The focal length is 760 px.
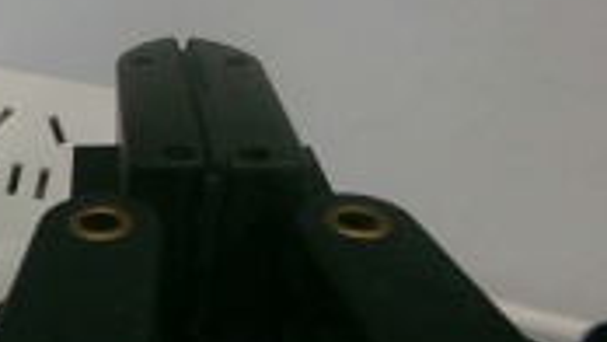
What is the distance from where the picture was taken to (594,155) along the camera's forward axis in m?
0.25

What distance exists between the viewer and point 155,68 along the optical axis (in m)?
0.11

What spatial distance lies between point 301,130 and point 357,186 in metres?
0.02

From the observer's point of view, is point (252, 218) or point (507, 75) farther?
point (507, 75)

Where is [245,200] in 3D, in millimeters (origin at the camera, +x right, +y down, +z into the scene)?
(-7, 3, 86)

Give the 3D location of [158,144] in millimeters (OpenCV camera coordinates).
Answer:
(-17, -3, 88)

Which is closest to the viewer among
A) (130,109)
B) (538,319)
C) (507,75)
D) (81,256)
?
(81,256)

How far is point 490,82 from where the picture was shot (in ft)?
0.83

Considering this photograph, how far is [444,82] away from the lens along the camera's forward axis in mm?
248

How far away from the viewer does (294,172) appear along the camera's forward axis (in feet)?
0.28

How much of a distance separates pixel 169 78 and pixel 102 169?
0.02m

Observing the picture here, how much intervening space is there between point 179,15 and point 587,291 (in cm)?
13.8

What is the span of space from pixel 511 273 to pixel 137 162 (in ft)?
0.52

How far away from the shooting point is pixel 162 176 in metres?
0.08

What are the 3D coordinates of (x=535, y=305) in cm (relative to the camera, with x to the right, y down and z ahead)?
(5.9, 3.5, 22.1)

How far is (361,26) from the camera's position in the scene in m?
0.25

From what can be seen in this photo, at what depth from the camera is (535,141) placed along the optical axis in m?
0.25

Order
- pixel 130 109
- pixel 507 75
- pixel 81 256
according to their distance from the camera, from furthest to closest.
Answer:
1. pixel 507 75
2. pixel 130 109
3. pixel 81 256

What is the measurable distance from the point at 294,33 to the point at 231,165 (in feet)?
0.53

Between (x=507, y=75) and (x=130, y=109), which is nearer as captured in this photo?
(x=130, y=109)

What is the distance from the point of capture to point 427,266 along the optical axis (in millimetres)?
76

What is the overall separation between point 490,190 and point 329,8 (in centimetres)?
7.4
